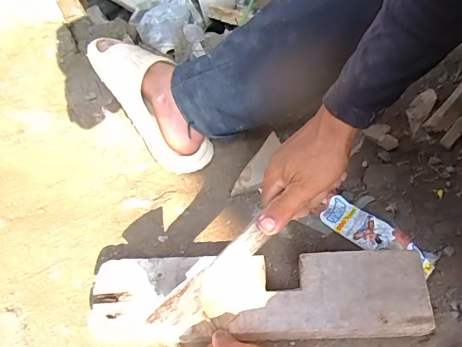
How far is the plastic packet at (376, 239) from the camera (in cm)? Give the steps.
Opposite edges: (325, 207), (433, 270)
True span ≈ 17.4 cm
Apparent span = sqrt((433 - 325)^2 + (270 - 207)^2) = 125 px
Focal length ≈ 400 px
Depth = focal length * true span / apparent span = 400 * 17.4 / 125 = 55.7 cm
